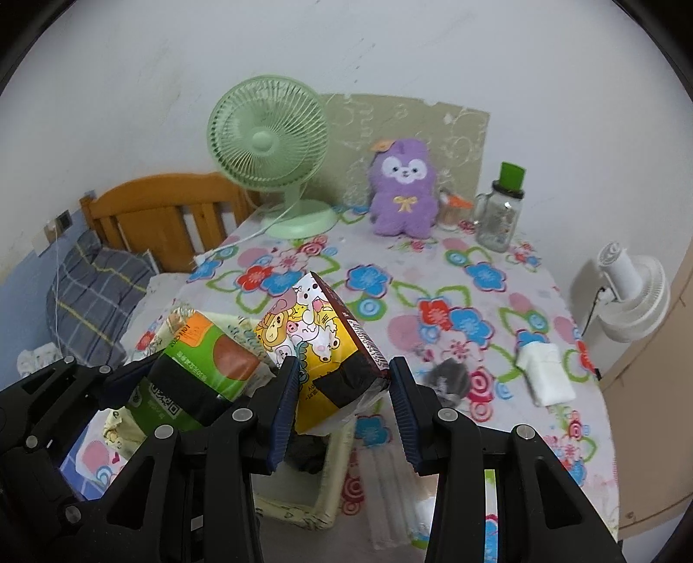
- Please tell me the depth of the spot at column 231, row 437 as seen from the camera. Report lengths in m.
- about 0.066 meters
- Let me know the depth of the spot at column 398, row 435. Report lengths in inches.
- about 9.5 inches
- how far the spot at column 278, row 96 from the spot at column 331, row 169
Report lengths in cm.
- about 29.1 centimeters
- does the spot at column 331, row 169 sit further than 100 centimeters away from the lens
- no
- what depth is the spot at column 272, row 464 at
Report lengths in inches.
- about 2.6 inches
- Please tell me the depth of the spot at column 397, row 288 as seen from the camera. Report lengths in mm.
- about 409 millimeters
